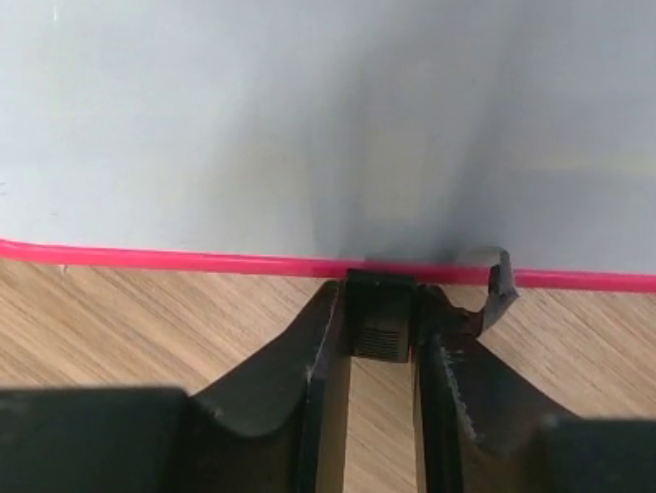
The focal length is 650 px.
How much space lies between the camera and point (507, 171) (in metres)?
0.145

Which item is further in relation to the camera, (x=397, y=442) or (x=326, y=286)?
(x=397, y=442)

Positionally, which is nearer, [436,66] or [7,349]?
[436,66]

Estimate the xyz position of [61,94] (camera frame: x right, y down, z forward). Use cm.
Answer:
(-6.0, -3.5, 15.2)

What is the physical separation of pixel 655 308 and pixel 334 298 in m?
0.080

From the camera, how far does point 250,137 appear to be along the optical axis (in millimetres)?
150

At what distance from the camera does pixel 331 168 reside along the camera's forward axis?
15.1 cm

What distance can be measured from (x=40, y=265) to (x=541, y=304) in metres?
0.124

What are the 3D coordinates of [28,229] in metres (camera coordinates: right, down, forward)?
(-0.074, -0.005, 0.167)

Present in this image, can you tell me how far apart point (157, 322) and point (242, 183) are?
1.66 inches

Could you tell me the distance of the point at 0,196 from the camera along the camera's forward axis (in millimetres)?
165

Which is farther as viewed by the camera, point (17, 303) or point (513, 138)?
point (17, 303)

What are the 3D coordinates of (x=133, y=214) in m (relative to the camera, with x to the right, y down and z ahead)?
(-0.047, -0.008, 0.161)

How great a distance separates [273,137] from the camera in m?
0.150

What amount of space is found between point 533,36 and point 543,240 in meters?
0.047

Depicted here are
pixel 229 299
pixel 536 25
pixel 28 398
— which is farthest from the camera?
pixel 229 299

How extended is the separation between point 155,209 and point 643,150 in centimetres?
11.6

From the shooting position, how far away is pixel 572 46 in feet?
0.441

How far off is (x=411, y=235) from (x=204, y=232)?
5.0 cm

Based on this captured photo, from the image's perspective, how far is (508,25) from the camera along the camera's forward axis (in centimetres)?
13.5

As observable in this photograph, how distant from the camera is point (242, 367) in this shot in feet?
0.311

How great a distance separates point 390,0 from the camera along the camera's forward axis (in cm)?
13.7

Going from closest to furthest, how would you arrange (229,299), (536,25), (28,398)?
(28,398), (536,25), (229,299)
